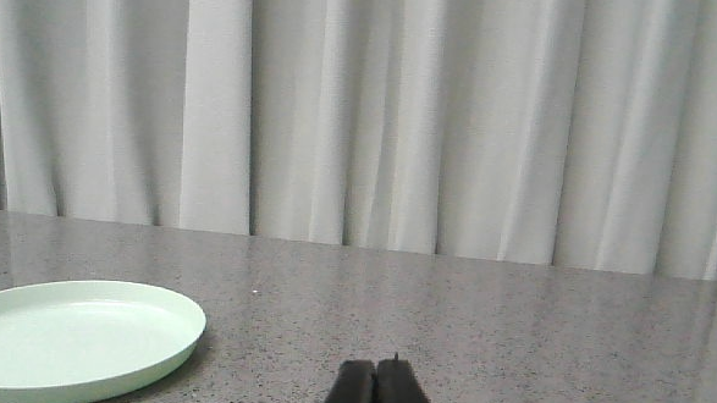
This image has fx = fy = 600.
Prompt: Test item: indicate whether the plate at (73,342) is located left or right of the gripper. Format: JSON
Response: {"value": "left"}

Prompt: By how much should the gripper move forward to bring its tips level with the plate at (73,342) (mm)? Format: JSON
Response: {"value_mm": 287}

